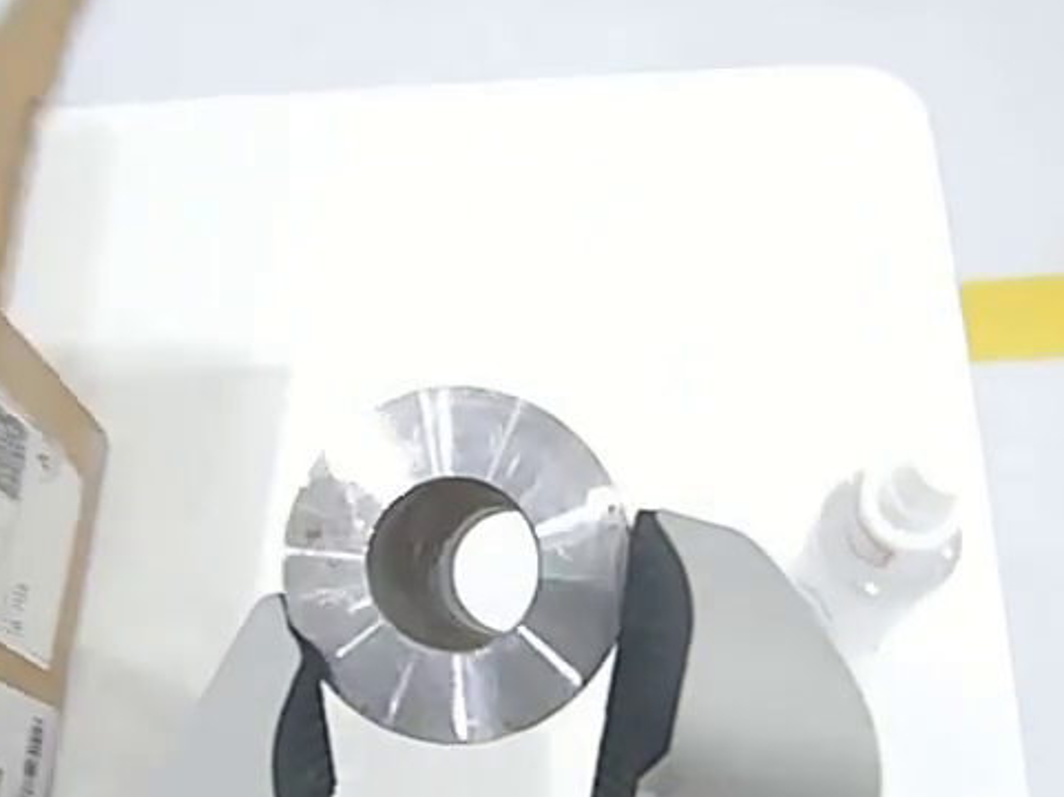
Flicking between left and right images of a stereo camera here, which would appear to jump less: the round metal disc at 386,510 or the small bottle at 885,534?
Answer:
The small bottle
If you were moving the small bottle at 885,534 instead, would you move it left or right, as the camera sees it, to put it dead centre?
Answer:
Left
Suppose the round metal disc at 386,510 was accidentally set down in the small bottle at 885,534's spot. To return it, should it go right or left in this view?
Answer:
Left
